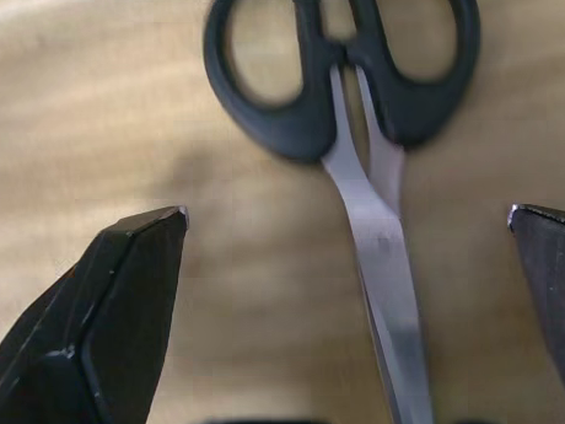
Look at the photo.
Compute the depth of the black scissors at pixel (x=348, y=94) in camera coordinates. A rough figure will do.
Looks like 11 centimeters.
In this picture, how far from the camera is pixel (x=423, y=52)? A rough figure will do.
11 centimeters or so.
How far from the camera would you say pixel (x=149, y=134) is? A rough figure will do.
It's about 12 centimeters away.
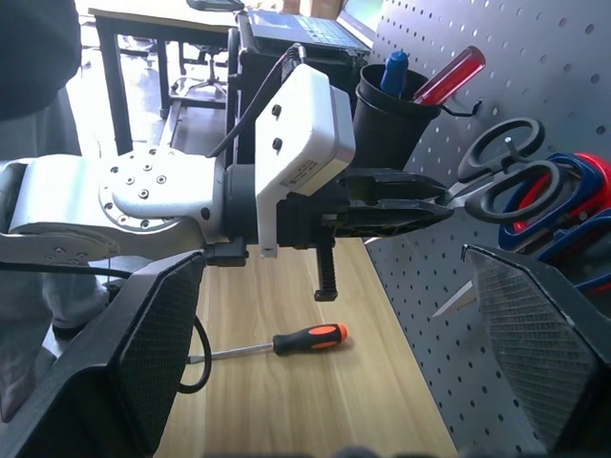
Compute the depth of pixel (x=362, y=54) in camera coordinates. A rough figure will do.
Looks like 76 centimeters.
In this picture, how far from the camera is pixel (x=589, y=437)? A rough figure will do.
6 centimeters or so.
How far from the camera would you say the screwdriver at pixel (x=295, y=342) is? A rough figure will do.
It's about 43 centimeters away.
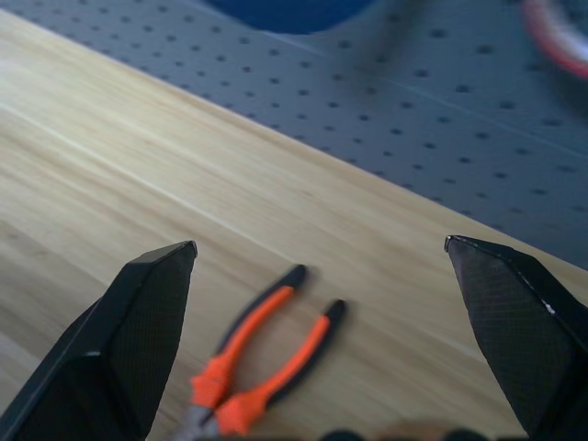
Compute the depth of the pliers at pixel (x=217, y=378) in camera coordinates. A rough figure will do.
Looks like 21 centimeters.
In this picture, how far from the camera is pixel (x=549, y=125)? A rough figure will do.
20 centimeters or so.
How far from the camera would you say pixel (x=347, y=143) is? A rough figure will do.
It's about 30 centimeters away.
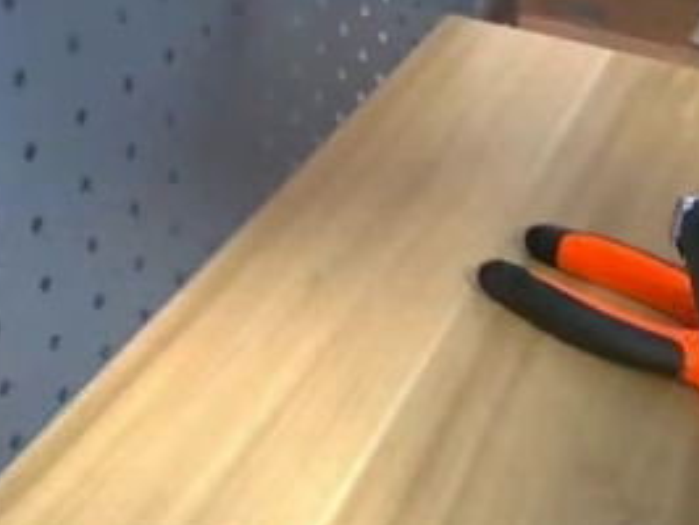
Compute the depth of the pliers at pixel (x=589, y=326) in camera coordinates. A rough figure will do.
Looks like 40 centimeters.
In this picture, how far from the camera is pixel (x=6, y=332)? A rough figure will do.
32 centimeters or so.
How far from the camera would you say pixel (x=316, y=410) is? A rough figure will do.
It's about 38 centimeters away.
